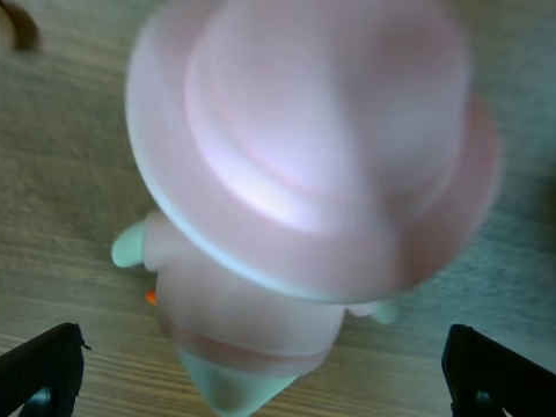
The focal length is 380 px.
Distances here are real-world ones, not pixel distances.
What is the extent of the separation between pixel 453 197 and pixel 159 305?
7.4 cm

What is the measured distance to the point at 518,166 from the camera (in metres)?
0.11

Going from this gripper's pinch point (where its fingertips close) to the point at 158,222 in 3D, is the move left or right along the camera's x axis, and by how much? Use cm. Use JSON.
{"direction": "left", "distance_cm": 2.6}

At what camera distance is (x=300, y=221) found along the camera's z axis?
5.6 cm

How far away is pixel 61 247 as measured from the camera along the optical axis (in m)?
0.13

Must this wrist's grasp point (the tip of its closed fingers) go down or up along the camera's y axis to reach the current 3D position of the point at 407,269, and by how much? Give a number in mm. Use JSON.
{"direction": "up", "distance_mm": 24}

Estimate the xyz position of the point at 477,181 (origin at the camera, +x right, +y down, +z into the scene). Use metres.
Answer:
(0.034, -0.005, 0.066)

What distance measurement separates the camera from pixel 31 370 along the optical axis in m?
0.07

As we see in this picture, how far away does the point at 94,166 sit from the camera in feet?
0.37

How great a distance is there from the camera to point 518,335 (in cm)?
15.1

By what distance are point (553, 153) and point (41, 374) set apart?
0.460 ft

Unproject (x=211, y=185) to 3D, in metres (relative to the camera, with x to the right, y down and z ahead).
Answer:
(-0.010, -0.003, 0.054)

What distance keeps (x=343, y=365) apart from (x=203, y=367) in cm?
9.1

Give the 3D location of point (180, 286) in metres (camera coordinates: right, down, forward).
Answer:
(-0.024, 0.019, 0.092)

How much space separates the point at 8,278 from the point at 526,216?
0.605 ft

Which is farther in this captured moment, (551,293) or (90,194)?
(551,293)

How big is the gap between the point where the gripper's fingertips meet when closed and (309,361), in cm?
1.3

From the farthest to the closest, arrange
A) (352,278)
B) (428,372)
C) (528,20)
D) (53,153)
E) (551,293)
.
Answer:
(428,372) > (551,293) > (53,153) > (528,20) > (352,278)

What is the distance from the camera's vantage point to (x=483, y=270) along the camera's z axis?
133 mm

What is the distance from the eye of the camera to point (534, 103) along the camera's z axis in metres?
0.10

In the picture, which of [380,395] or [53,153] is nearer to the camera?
[53,153]

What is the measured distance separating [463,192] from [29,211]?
12.8 cm

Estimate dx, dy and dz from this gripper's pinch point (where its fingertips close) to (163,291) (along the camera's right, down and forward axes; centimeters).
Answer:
(-2.5, -1.3, 0.0)

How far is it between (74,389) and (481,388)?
0.309 ft

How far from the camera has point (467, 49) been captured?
0.307ft

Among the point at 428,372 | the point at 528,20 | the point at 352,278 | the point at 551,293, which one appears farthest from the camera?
the point at 428,372
